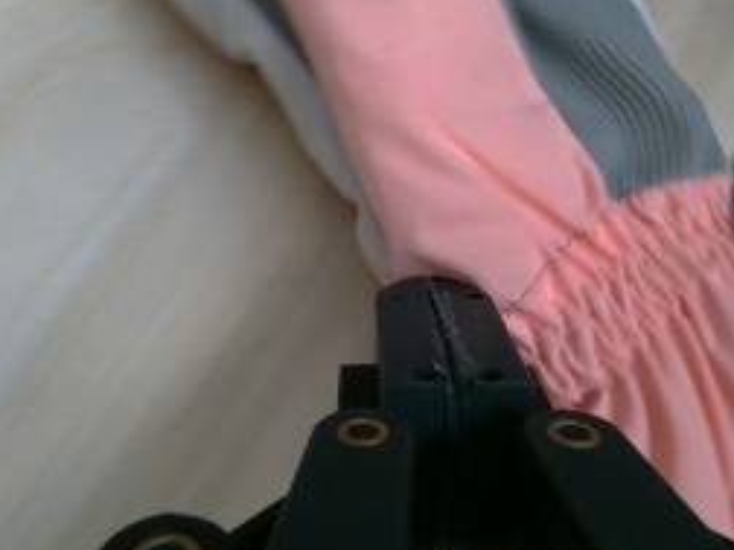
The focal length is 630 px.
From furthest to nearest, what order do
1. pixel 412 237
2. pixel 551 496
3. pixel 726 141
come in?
pixel 726 141 → pixel 412 237 → pixel 551 496

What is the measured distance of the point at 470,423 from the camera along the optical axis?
0.079 metres

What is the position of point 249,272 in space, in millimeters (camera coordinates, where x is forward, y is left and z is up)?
(132, 25, 1)

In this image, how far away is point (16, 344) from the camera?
0.386ft

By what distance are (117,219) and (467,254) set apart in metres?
0.070

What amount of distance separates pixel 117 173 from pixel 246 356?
0.046 meters

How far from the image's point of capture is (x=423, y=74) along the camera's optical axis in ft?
0.401

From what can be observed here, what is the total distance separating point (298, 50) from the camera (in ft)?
0.406

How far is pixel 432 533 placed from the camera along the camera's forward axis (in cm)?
8.0

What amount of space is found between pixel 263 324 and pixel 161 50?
65mm

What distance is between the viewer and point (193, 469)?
11.9 centimetres

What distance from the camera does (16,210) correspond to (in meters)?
0.124

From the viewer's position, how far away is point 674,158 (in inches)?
5.68

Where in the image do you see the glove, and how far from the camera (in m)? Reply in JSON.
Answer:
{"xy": [616, 216], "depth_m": 0.130}

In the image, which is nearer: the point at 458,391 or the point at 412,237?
the point at 458,391

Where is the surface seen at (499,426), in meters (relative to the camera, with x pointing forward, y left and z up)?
(0.079, -0.017, -0.019)

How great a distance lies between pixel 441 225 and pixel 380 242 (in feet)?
0.048
